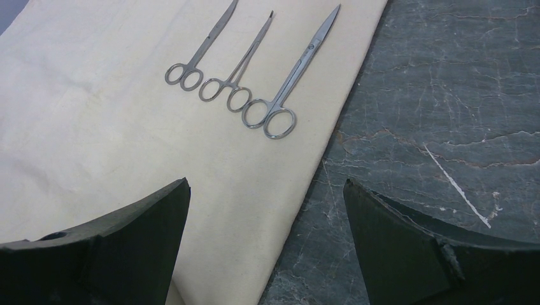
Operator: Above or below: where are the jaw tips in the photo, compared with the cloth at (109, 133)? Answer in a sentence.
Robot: In the photo, the jaw tips are below the cloth at (109, 133).
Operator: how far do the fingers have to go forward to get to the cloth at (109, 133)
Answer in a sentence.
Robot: To be level with the cloth at (109, 133), the gripper must still advance 130 mm.
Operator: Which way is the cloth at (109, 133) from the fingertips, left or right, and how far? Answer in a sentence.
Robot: In the left-right direction, the cloth at (109, 133) is displaced from the claw by 177 mm left.
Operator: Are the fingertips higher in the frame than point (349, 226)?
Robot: Yes.
